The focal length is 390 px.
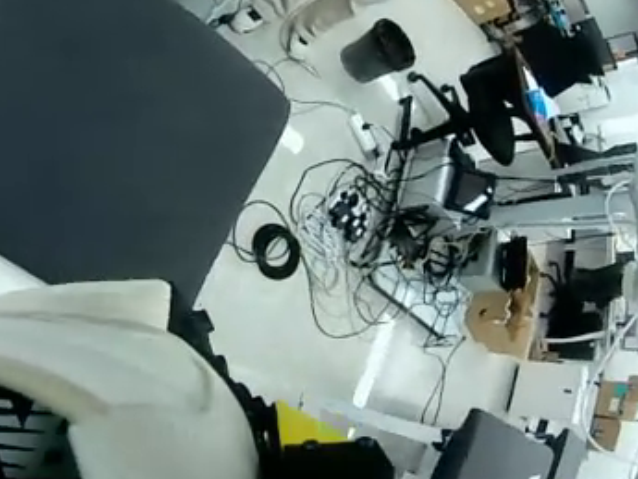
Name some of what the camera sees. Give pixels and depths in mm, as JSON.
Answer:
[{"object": "sneaker", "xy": [24, 385], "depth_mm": 59}]

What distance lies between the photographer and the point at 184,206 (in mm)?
422

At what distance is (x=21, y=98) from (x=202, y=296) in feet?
3.225

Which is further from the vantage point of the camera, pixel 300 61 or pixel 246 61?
pixel 300 61

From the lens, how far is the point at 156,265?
0.393 m

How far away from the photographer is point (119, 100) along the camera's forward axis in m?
0.381

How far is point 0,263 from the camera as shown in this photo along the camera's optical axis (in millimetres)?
281

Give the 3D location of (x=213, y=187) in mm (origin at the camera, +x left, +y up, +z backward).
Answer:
(123, 63, -449)

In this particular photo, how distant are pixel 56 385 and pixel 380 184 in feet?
5.923

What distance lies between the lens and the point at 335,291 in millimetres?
1597

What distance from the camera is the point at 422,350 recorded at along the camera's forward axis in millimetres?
1976

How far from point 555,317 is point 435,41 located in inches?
110.23

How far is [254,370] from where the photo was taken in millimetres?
1319

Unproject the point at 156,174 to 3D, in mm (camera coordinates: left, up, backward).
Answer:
(178, 75, -403)

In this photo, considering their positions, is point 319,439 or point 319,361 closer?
point 319,439

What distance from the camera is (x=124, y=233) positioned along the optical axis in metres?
0.374

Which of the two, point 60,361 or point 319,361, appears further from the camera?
point 319,361

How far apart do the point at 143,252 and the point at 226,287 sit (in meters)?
0.918
